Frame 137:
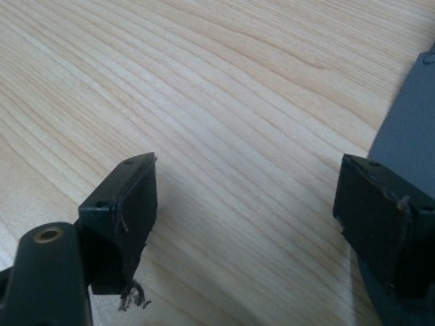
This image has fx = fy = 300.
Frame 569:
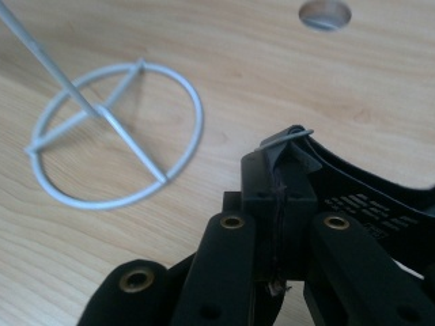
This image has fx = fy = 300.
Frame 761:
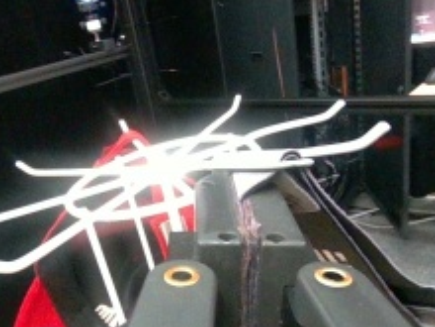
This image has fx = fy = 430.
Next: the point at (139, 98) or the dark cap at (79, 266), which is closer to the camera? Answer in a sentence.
Out of the point at (139, 98) and the dark cap at (79, 266), closest to the camera is the dark cap at (79, 266).
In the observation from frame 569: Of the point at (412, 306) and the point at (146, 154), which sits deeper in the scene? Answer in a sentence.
Comparing how far the point at (412, 306) and the point at (146, 154) are from the camera, the farther is the point at (146, 154).
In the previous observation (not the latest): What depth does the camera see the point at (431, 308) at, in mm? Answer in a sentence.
The range from the camera to the point at (431, 308) is 44 mm.
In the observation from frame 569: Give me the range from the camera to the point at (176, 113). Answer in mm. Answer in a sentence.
The camera is separated from the point at (176, 113) by 243 mm.
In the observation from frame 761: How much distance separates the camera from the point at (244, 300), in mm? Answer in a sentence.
Seen from the camera, the point at (244, 300) lies at a depth of 81 mm.
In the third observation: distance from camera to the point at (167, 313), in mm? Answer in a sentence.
Measured from the camera, the point at (167, 313) is 62 mm away.
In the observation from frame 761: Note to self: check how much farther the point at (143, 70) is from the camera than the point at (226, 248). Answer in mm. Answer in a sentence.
Behind the point at (226, 248), at a greater camera distance, sits the point at (143, 70), by 1376 mm.
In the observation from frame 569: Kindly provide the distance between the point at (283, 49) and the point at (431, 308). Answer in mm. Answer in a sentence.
Going straight from the point at (283, 49) to the point at (431, 308) covers 251 mm.
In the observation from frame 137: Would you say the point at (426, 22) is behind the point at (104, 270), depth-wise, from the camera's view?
Yes
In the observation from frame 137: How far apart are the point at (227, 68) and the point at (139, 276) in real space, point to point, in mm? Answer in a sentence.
A string stretched from the point at (227, 68) to the point at (139, 276) would measure 99 mm.
